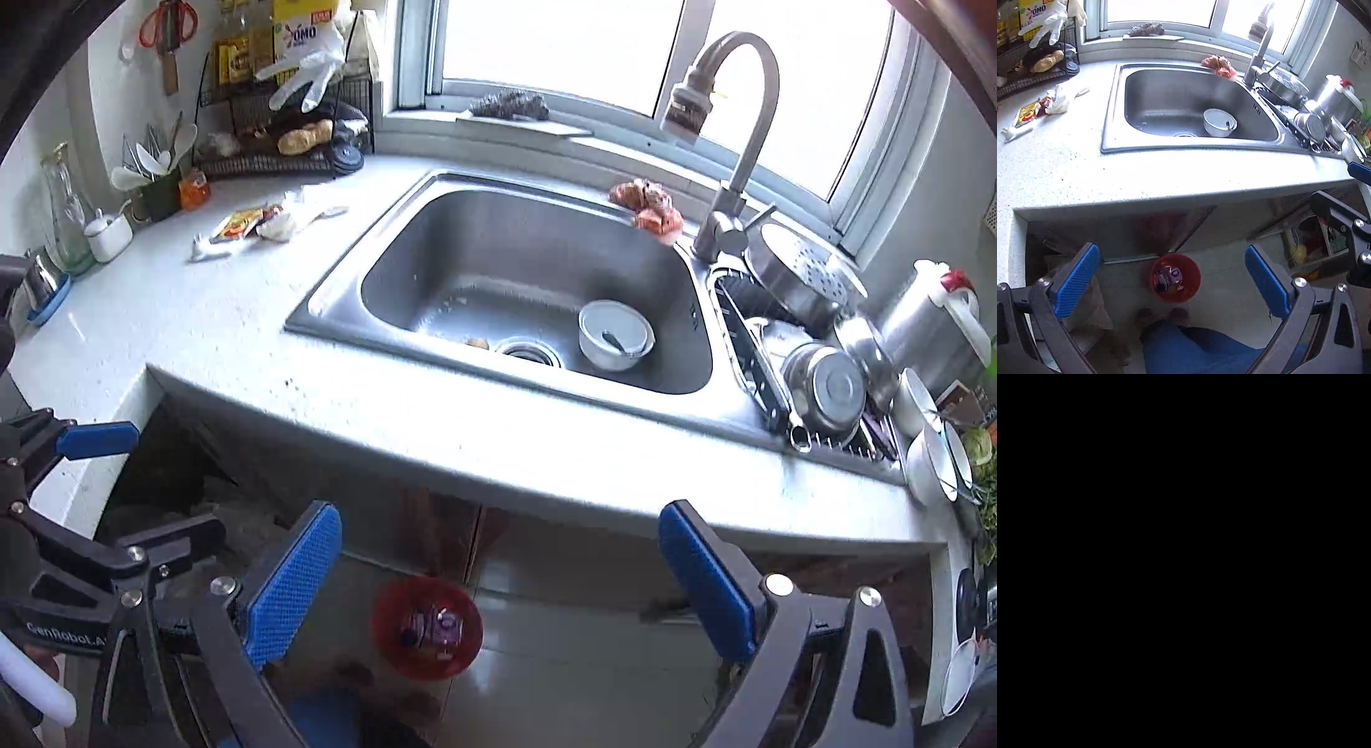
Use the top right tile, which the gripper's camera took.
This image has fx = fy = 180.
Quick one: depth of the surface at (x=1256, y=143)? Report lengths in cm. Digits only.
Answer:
32.0
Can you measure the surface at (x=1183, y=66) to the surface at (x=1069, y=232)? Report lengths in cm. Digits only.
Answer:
59.5
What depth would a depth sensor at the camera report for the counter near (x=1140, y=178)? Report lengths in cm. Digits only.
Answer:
23.2
